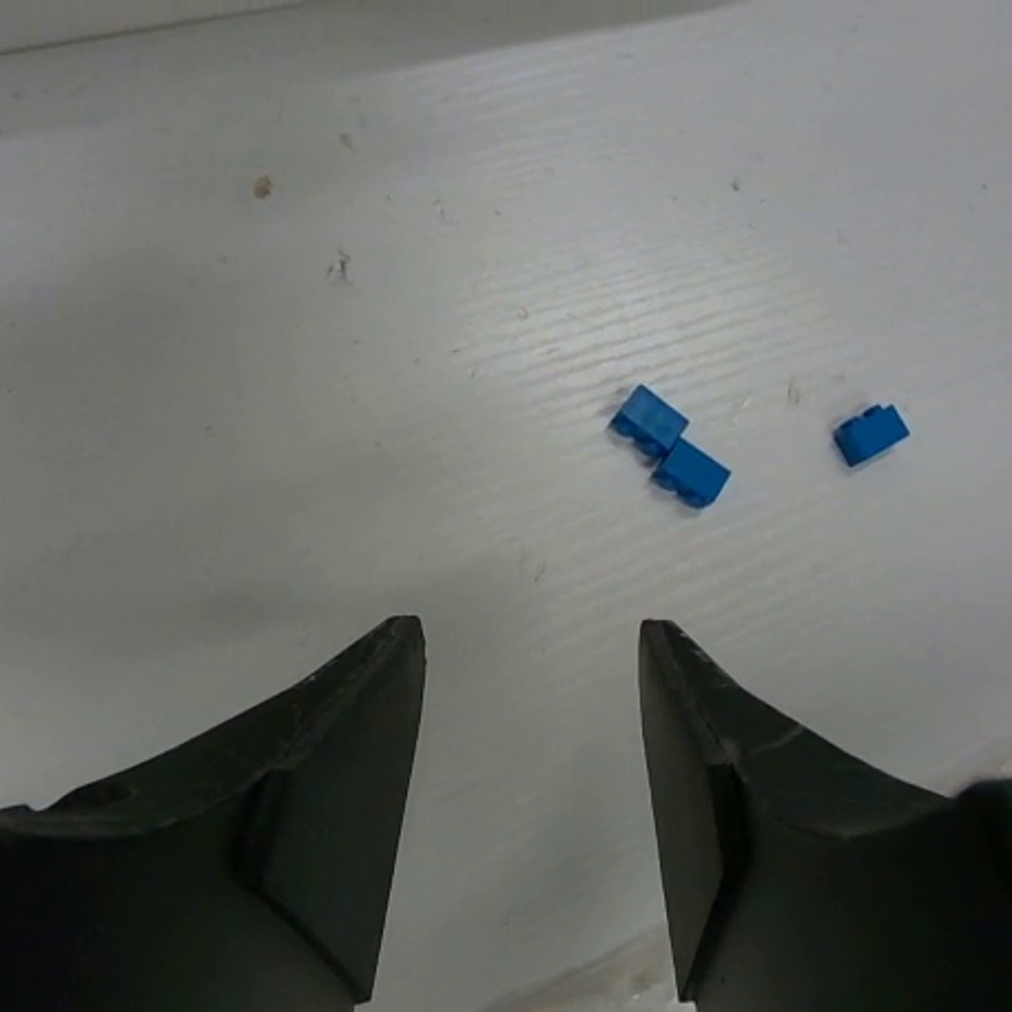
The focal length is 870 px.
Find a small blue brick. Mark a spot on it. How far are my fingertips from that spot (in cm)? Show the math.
Where the fingertips would meet: pixel (542, 638), depth ≈ 14.9 cm
Small blue brick: pixel (647, 419), depth ≈ 21.2 cm
Forward = object depth - fingertip depth = 21.2 - 14.9 = 6.3 cm
Right of the fingertips ≈ 2.3 cm
Down from the fingertips ≈ -4.7 cm
Straight-line distance = sqrt(forward^2 + right^2 + down^2) = sqrt(6.3^2 + 2.3^2 + (-4.7)^2) = 8.2 cm
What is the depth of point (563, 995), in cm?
19.2
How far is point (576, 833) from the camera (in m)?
0.200
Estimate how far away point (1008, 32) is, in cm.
26.6
